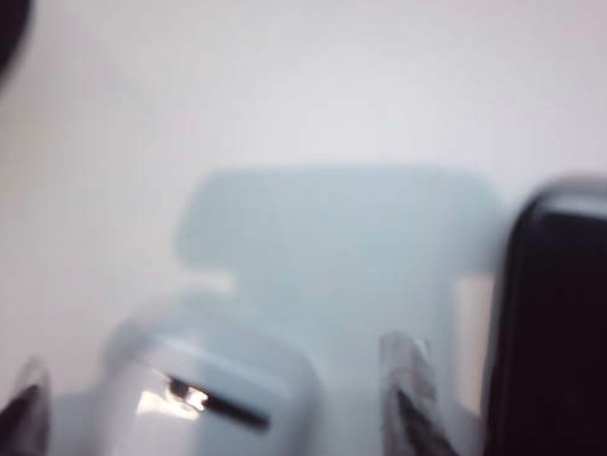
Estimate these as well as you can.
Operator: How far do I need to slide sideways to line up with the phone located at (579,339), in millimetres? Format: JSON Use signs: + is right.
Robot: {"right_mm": 74}
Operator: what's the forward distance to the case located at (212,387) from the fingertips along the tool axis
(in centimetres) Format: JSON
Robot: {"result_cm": 2}
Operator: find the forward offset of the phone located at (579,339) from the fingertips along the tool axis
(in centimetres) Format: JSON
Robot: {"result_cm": 2}
